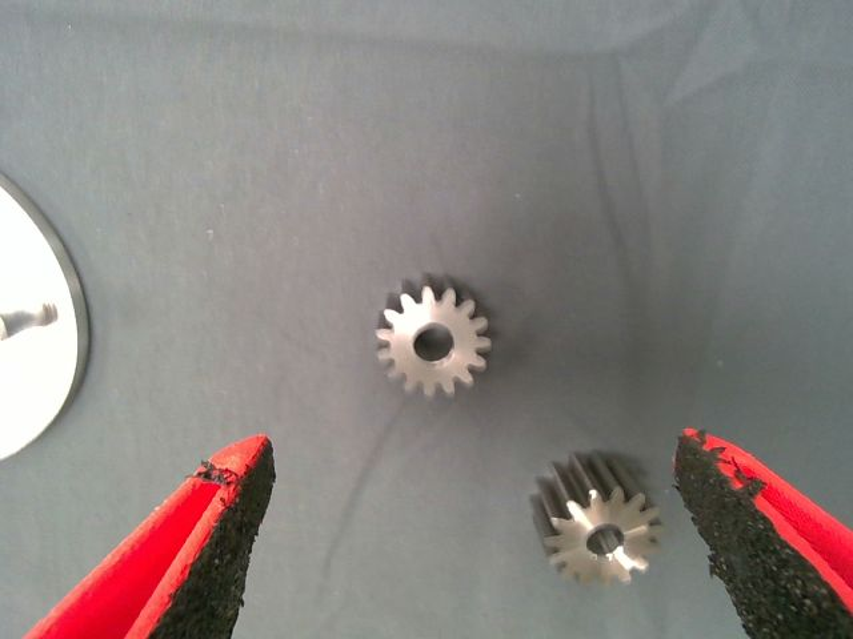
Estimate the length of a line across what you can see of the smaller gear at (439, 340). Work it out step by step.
Real size ≈ 3.9 cm
Edge pixels: (383, 344), (487, 337)
Size in the image = sqrt((487 - 383)^2 + (344 - 337)^2) = 104 px
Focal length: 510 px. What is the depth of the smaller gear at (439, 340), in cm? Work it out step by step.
Distance from the camera = focal length * real size / size in the image = 510 * 3.9 / 104 = 19.1 cm
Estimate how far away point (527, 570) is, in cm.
24.7
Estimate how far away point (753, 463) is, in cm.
8.2
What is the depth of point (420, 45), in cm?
18.6
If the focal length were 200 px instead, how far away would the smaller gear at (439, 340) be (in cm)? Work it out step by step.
Distance from the camera = focal length * real size / size in the image = 200 * 3.9 / 104 = 7.5 cm
